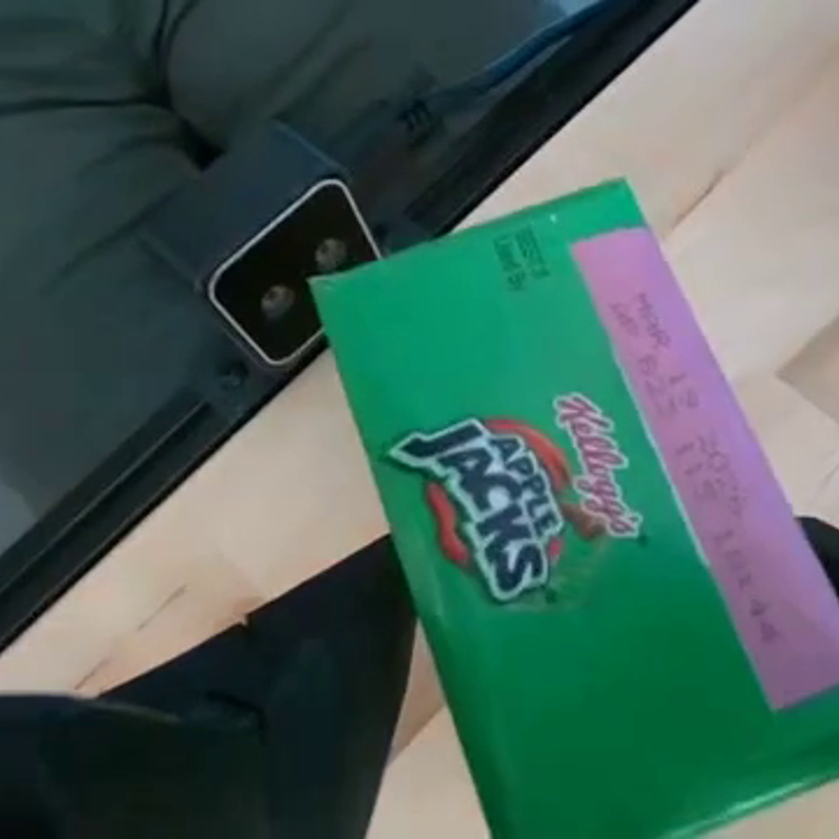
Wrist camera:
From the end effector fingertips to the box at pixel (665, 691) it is 3.7 centimeters.
